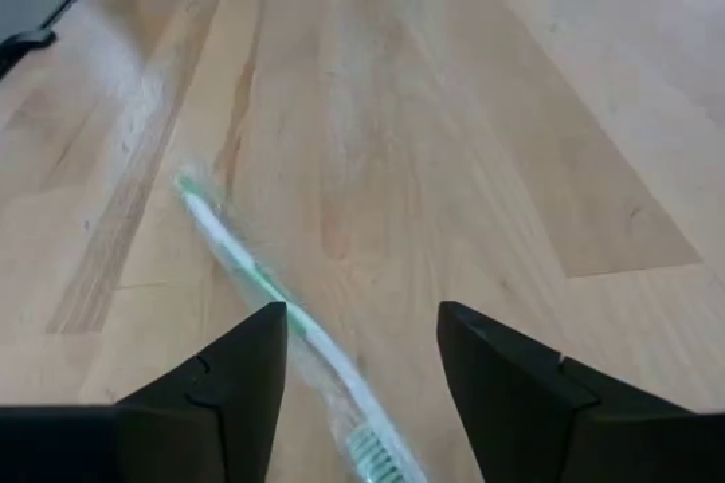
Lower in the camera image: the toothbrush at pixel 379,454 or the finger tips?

the toothbrush at pixel 379,454

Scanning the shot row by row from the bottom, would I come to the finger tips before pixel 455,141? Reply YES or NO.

YES

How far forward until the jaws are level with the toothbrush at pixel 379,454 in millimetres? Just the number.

6

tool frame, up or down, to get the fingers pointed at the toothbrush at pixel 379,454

down

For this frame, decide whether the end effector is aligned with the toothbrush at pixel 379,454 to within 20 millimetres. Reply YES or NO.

NO

